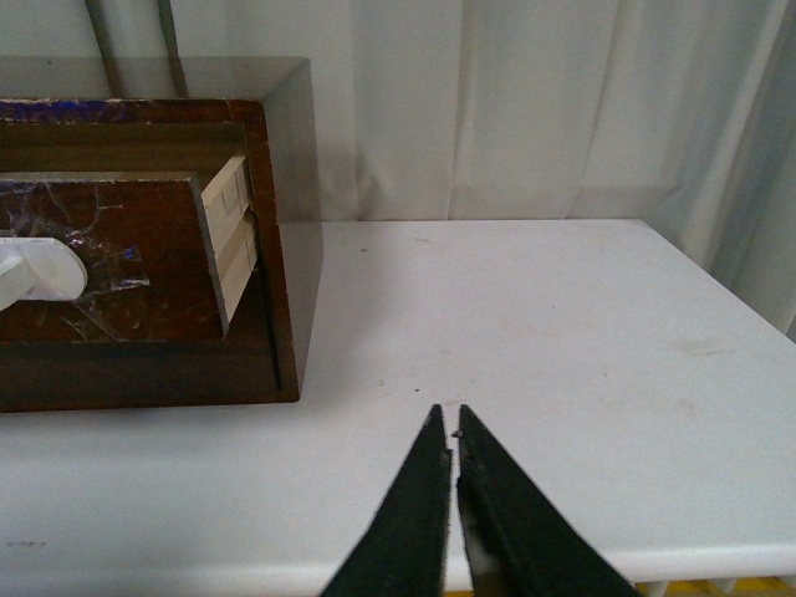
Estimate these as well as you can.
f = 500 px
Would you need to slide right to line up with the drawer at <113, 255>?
nope
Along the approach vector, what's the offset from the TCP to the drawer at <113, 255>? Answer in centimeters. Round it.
Still 11 cm.
